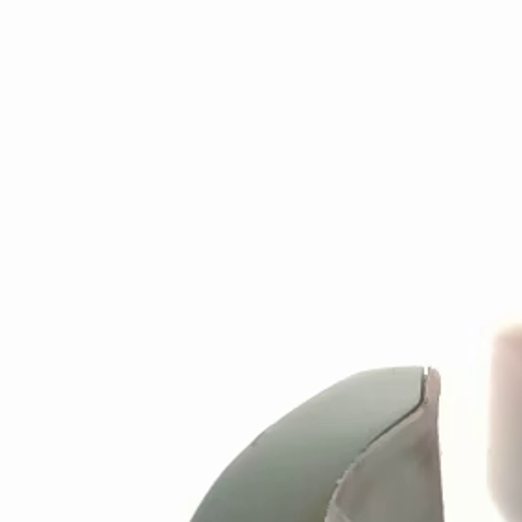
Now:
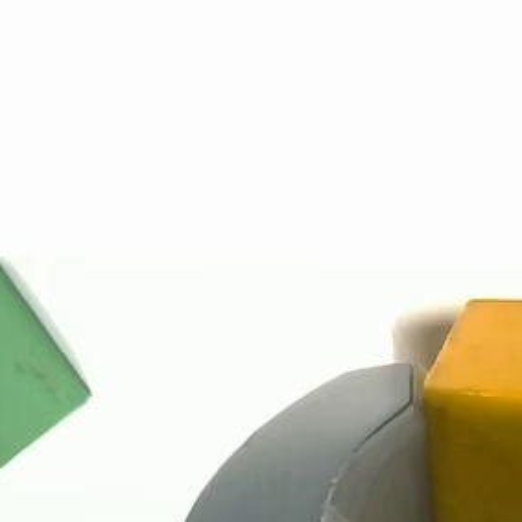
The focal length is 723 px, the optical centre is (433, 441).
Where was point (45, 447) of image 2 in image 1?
out of view
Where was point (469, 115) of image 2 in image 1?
out of view
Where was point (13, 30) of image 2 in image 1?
out of view
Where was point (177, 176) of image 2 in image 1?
out of view
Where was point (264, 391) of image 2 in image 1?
out of view
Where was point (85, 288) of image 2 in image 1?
out of view
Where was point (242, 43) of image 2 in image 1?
out of view
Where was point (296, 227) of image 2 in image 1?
out of view
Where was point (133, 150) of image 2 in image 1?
out of view
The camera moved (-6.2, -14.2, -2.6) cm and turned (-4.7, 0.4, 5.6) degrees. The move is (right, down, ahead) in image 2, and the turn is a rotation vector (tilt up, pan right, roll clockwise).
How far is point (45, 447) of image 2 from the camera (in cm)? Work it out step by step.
In image 1: out of view, so can't triangulate
Depth ≈ 19.5 cm
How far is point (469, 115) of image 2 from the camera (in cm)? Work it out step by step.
In image 1: out of view, so can't triangulate
Depth ≈ 12.9 cm
